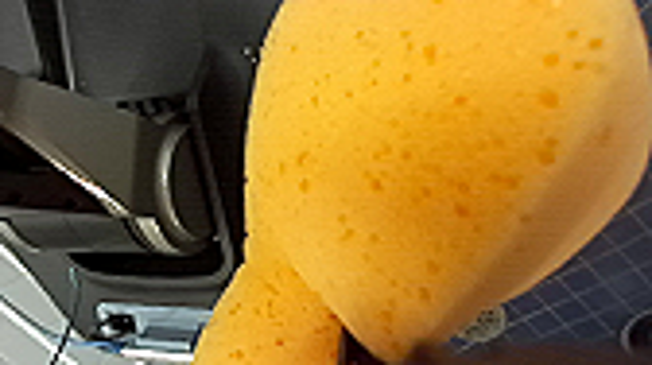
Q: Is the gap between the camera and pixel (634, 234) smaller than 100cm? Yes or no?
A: Yes.
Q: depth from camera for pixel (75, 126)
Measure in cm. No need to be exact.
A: 22cm.
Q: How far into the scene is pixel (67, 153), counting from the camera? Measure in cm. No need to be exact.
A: 21cm.
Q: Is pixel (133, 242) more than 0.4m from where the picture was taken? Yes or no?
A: No.
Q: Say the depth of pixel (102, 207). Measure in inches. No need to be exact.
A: 10in.
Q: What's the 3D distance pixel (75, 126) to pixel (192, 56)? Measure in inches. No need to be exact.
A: 6in.
